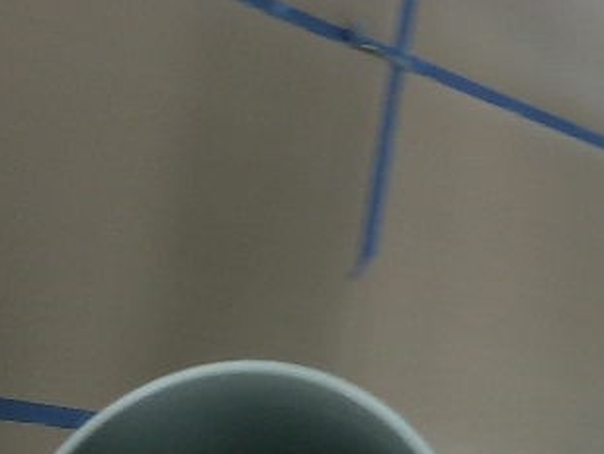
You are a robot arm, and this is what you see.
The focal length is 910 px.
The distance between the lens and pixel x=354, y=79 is 53.4 centimetres.
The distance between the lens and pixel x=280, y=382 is 16.4 centimetres.
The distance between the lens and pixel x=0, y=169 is 44.8 centimetres.
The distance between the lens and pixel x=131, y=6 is 48.1 centimetres.
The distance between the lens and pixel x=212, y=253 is 48.9 centimetres.
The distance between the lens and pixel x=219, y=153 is 49.5 centimetres.
